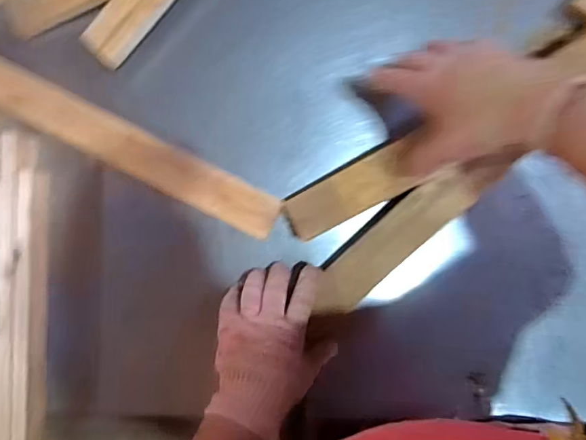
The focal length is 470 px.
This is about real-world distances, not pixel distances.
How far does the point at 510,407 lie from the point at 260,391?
0.302m

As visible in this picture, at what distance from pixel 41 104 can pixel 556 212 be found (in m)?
0.604

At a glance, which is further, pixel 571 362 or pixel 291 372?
pixel 571 362

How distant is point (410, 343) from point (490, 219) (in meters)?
0.171

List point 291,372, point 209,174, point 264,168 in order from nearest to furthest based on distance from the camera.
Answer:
point 291,372, point 209,174, point 264,168

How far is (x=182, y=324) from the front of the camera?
574 millimetres

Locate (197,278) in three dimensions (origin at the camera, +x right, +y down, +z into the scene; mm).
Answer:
(-120, 73, 575)

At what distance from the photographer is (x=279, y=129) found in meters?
0.610

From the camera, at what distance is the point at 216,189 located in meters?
0.541

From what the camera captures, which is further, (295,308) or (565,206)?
(565,206)

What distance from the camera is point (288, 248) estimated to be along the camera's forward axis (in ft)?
1.881

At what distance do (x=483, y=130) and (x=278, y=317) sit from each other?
0.262m

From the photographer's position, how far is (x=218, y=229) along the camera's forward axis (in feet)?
1.863

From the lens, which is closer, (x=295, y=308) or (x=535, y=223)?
(x=295, y=308)

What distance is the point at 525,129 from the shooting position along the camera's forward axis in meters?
0.397

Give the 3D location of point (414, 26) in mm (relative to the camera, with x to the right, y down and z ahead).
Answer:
(139, -229, 584)

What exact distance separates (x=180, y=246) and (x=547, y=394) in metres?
0.454

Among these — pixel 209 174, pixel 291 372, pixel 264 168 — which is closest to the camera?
pixel 291 372

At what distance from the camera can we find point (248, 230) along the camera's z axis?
0.546 meters

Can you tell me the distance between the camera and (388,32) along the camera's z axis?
0.587 metres

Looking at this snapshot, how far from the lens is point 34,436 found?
527mm

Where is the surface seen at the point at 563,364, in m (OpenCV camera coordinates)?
(0.299, 0.163, 0.578)

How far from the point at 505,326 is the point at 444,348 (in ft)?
0.231
